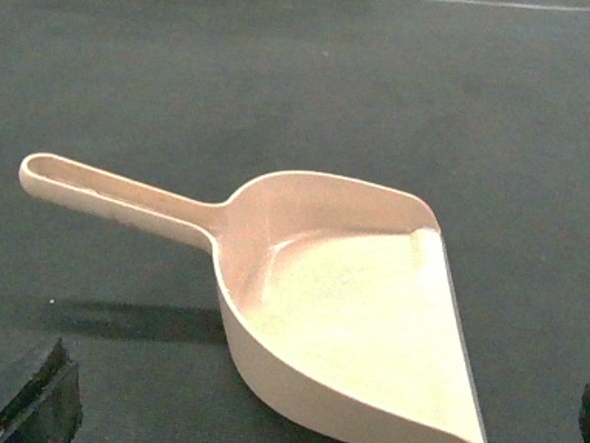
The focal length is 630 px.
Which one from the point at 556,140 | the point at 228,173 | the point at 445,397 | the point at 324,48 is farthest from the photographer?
the point at 324,48

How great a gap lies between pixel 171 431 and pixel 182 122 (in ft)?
1.421

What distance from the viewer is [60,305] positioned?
41.9 centimetres

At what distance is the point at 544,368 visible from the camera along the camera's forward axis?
39.9 centimetres

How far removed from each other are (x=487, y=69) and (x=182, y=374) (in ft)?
2.479

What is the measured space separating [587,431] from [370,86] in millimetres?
781

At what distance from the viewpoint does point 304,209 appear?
1.606 ft

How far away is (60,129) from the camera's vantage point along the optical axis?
664 mm

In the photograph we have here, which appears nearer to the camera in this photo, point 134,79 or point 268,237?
point 268,237

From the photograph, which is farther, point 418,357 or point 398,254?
point 398,254

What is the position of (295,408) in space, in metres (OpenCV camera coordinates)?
(0.000, 0.100, 0.332)

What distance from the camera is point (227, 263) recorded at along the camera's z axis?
0.412 meters

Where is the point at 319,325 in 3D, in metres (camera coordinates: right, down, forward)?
(0.016, 0.069, 0.416)

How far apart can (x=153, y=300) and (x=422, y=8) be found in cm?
105.6

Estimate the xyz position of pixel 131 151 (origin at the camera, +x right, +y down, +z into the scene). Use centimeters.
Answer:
(-16.7, -7.2, 63.0)

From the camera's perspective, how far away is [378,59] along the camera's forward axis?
958mm

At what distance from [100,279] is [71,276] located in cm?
2.1

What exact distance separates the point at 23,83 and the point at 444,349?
0.628 m

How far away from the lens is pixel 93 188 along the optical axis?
15.35 inches

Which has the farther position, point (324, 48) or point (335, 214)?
point (324, 48)

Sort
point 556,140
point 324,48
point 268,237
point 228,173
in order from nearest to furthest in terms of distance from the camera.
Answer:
1. point 268,237
2. point 228,173
3. point 556,140
4. point 324,48

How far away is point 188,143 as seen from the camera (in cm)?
65.4

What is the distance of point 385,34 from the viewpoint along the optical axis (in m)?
1.089
